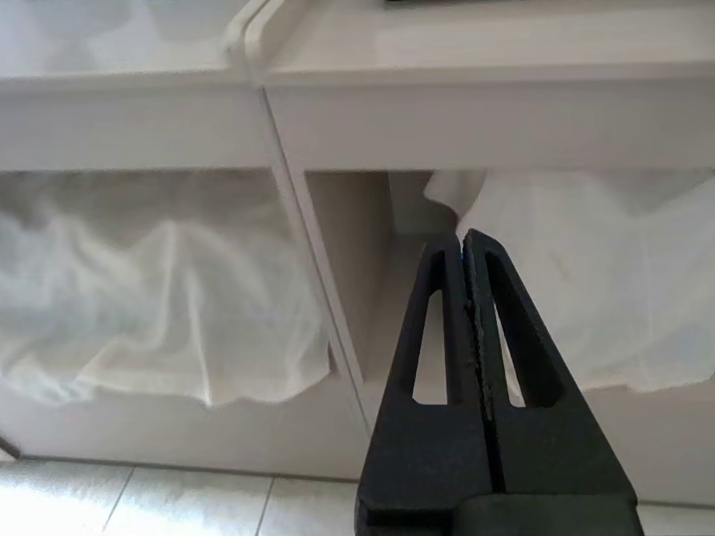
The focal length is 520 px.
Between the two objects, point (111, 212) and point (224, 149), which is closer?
point (224, 149)

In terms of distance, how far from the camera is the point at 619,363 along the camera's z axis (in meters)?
0.688

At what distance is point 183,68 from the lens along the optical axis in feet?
1.505

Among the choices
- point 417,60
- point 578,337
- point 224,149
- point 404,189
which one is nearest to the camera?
point 417,60

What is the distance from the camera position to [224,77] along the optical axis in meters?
0.457

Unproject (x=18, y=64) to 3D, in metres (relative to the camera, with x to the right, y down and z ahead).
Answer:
(-0.308, -0.186, 0.517)

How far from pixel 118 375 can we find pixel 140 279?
174mm

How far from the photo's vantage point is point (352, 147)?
486 mm

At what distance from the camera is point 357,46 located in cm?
44.9

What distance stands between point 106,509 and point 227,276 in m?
0.699

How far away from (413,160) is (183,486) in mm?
968

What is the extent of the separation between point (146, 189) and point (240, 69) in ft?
1.475

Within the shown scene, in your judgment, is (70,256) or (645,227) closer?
(645,227)

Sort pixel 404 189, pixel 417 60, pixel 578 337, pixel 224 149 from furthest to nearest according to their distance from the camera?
1. pixel 404 189
2. pixel 578 337
3. pixel 224 149
4. pixel 417 60

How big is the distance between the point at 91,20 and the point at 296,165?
0.282m

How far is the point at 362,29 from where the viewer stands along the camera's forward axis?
1.548 ft

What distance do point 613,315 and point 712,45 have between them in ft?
1.256

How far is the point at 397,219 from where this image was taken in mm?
987

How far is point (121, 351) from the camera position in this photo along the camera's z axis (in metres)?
0.895

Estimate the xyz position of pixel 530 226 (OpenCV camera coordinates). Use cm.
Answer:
(21.5, -5.2, 63.0)

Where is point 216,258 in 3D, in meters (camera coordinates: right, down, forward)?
(-0.202, -0.014, 0.787)

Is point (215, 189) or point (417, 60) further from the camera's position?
point (215, 189)

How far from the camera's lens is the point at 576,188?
1.923 feet
